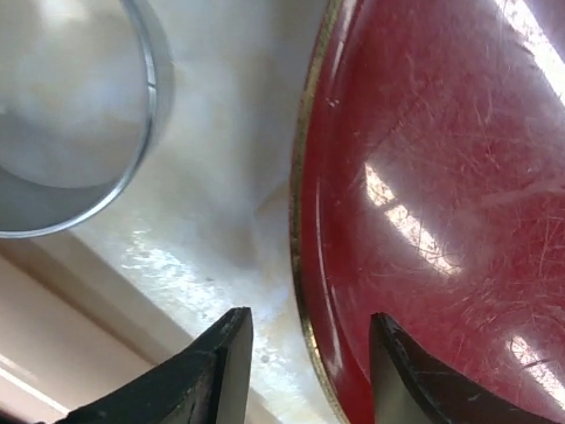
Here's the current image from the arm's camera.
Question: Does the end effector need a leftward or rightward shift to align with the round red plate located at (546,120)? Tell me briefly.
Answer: Right.

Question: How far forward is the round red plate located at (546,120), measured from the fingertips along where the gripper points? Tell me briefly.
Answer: Approx. 0.046 metres.

